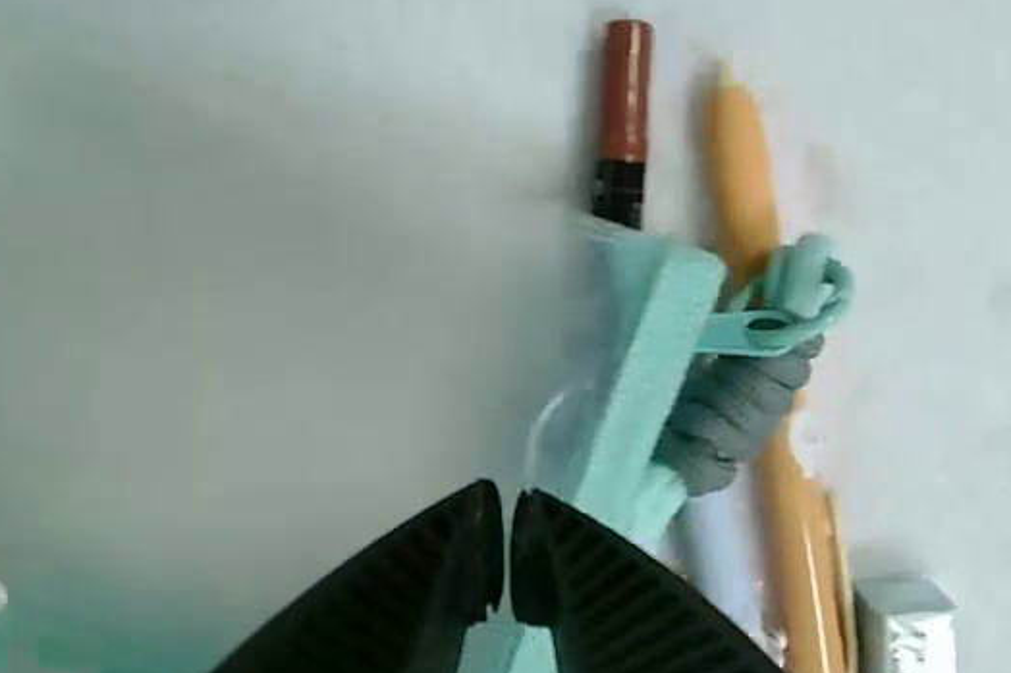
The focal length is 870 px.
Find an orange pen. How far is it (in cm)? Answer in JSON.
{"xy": [799, 540], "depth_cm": 17.9}
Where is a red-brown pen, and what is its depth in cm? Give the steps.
Location: (624, 101)
Edge pixels: (615, 223), (630, 19)
Size in the image = √((630 - 615)² + (223 - 19)²) = 205 px
Actual size ≈ 3.8 cm
Depth = focal length · actual size / size in the image = 870 · 3.8 / 205 = 16.1 cm
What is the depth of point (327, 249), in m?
0.174
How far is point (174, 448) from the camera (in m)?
0.180
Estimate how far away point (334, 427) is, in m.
0.180
